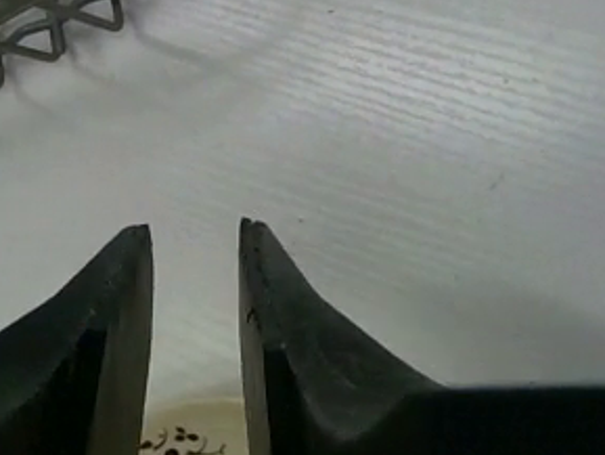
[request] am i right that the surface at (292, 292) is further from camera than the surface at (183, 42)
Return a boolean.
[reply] False
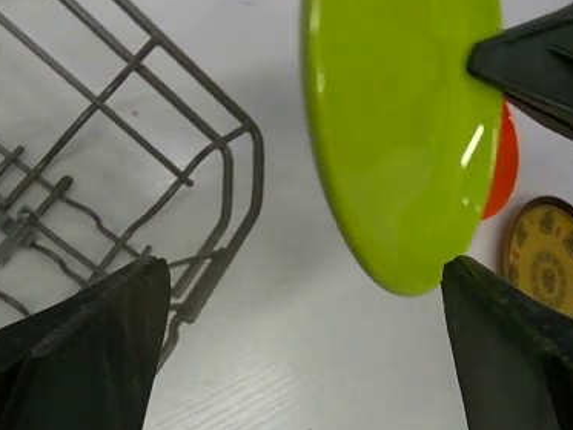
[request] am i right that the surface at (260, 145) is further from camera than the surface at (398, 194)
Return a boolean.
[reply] True
